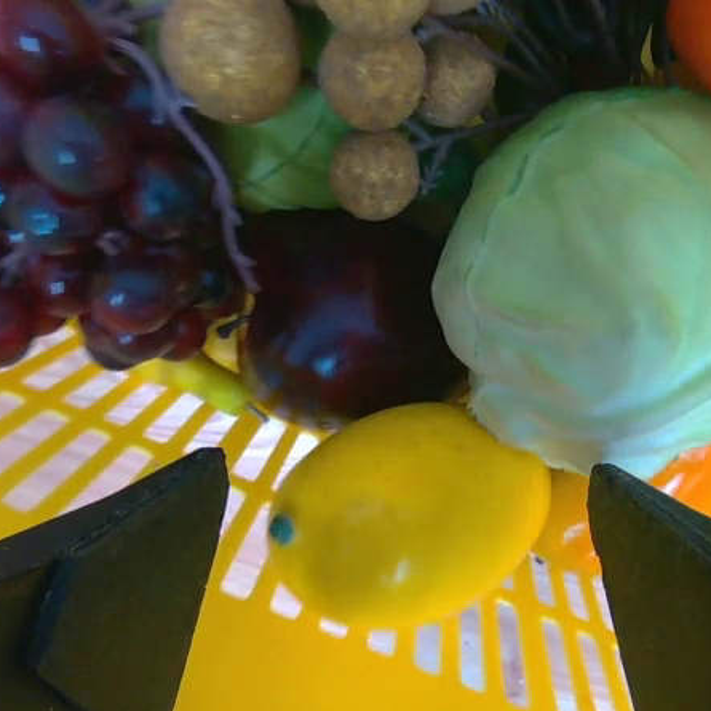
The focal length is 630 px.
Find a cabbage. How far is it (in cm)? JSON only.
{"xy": [638, 299], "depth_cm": 12.4}
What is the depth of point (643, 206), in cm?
12.4
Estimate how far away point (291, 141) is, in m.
0.150
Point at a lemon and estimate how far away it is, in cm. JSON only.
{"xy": [406, 518], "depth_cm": 14.2}
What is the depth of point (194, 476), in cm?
12.7
